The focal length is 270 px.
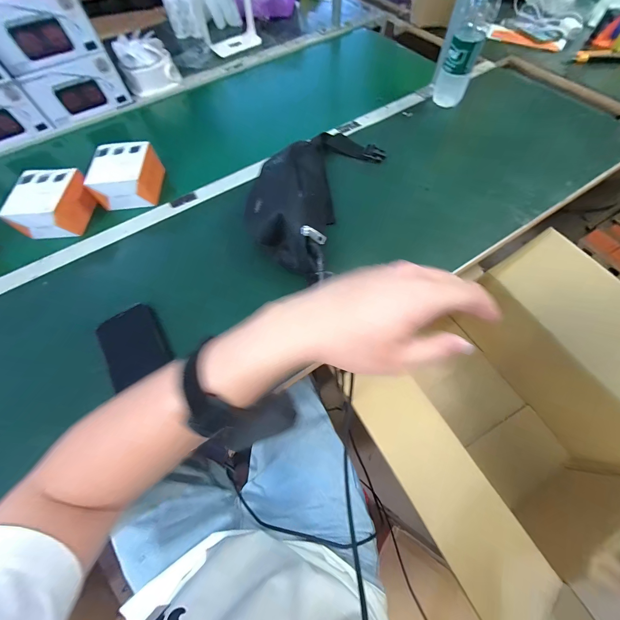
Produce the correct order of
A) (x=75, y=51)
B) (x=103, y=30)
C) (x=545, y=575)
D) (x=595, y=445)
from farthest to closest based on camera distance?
(x=103, y=30) > (x=595, y=445) > (x=75, y=51) > (x=545, y=575)

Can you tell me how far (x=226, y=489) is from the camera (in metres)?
0.508

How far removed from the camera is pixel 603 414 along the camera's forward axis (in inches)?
23.49

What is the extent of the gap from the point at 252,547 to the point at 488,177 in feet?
2.399

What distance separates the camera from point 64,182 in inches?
19.75

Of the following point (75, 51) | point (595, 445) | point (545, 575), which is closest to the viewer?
point (545, 575)

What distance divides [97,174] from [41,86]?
28.9 centimetres

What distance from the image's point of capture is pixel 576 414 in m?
0.652

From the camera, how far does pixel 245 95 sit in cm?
82.5

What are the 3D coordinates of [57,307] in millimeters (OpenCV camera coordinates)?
(-482, -5, 508)

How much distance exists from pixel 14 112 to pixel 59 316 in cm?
47.2

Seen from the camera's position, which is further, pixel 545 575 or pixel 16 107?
pixel 16 107

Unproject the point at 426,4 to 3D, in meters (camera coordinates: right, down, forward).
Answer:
(0.328, -0.857, 0.745)

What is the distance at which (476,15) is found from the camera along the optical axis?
1.600ft

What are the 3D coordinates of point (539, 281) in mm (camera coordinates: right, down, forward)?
(543, -68, 628)

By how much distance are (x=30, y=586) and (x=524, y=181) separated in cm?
79.6

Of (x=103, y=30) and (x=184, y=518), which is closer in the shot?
(x=184, y=518)

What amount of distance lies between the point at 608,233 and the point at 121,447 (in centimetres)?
165.6

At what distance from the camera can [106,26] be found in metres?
0.849

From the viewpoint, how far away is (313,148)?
52.4 cm

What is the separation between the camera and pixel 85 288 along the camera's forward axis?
52.8cm

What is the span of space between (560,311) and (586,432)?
30.7cm

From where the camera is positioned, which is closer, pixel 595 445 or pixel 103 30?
pixel 595 445
